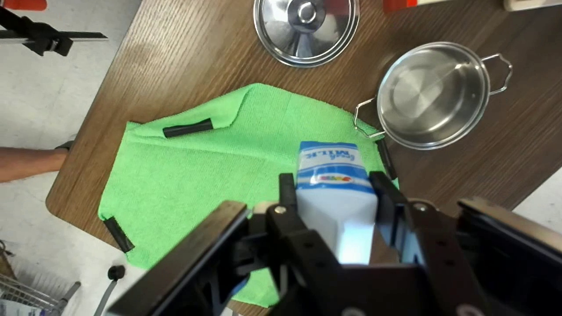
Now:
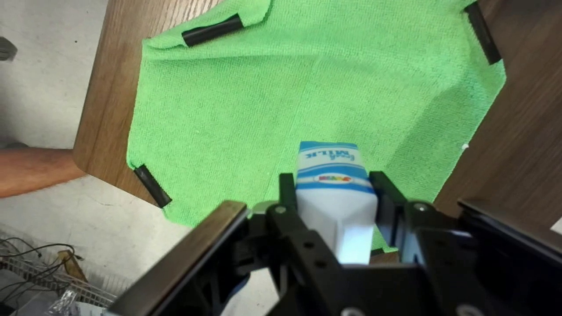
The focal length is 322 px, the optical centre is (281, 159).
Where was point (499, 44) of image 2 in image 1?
[396, 167]
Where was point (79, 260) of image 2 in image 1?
[9, 256]
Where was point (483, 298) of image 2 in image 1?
on the gripper
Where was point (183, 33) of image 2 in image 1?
[164, 129]
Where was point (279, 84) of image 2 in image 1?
[237, 170]
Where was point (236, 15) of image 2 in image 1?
[208, 119]
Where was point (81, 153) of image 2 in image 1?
[55, 200]
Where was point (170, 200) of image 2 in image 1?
[133, 247]
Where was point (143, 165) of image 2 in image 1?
[112, 217]
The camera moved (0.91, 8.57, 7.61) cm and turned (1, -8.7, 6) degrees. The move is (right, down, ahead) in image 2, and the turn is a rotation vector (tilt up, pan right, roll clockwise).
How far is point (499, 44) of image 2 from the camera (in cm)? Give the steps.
In image 1: (396, 167)
Lens distortion: small
Without the rotation = (396, 167) rotated by (-1, 8.7, -6) degrees = (455, 158)
Parallax in y = 158 - 44 = 114 px
Pixels from centre = 158 - 159 = -1 px
Depth = (focal length · move down - pixels from centre · move ahead) / parallax = (322 · 8.57 - (-1) · 7.61) / 114 = (2759.54 - (-7.61)) / 114 = 2767.15 / 114 = 24.3 cm
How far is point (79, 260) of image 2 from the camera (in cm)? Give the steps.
In image 1: (9, 256)
Lens distortion: small
Without the rotation = (9, 256) rotated by (-1, 8.7, -6) degrees = (93, 275)
Parallax in y = 275 - 260 = 15 px
Pixels from centre = 275 - 159 = 116 px
Depth = (focal length · move down - pixels from centre · move ahead) / parallax = (322 · 8.57 - 116 · 7.61) / 15 = (2759.54 - 882.76) / 15 = 1876.78 / 15 = 125.1 cm
